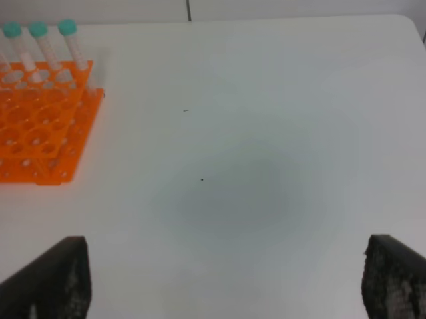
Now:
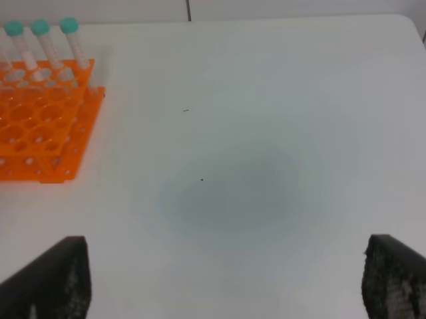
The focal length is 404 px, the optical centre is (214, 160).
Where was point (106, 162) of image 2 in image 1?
[104, 164]
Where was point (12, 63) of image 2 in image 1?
[11, 64]
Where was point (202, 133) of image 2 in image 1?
[201, 134]
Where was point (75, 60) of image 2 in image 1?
[73, 61]
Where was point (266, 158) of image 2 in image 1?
[265, 159]
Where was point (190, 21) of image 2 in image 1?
[190, 21]
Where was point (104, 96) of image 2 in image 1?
[103, 97]
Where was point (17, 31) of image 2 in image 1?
[15, 32]
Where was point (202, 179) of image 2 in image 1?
[201, 179]
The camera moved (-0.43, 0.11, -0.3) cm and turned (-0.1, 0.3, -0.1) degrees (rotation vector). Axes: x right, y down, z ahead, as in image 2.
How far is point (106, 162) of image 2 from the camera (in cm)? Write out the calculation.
In image 1: (104, 164)
Lens distortion: small
With the camera's turn undone = (104, 164) rotated by (0.1, -0.3, 0.1) degrees = (102, 163)
Shift in x = 102 - 106 = -4 px, too small to triangulate
Depth by eye ≈ 49.5 cm
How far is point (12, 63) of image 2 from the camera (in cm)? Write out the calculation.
In image 1: (11, 64)
Lens distortion: small
With the camera's turn undone = (11, 64) rotated by (0.1, -0.3, 0.1) degrees = (8, 63)
Shift in x = 8 - 12 = -4 px, too small to triangulate
Depth by eye ≈ 53.7 cm
